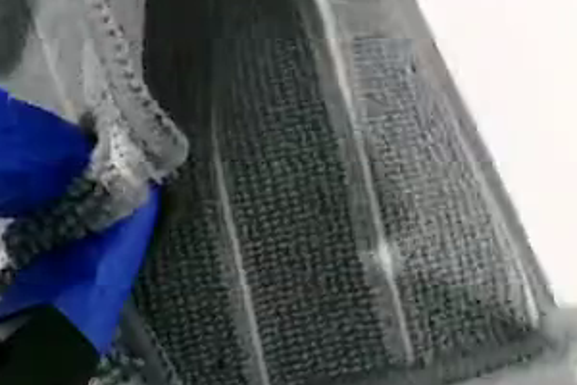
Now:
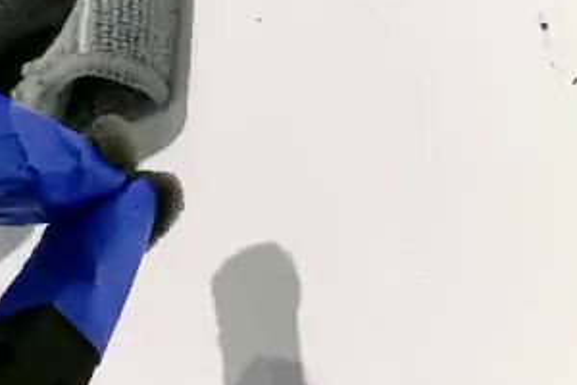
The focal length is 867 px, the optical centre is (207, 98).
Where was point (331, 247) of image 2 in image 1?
out of view
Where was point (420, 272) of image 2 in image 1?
out of view
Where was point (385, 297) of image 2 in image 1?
out of view
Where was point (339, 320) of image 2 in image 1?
out of view
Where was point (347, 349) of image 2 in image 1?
out of view
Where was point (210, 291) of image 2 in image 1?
out of view
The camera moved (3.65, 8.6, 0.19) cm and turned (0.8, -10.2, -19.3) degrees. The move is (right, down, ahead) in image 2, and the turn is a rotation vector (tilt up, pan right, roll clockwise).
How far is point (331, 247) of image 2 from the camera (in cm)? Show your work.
Same point in image 1: out of view, so can't triangulate
Depth ≈ 13.8 cm
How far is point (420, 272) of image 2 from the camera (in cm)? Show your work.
Same point in image 1: out of view, so can't triangulate
Depth ≈ 12.4 cm
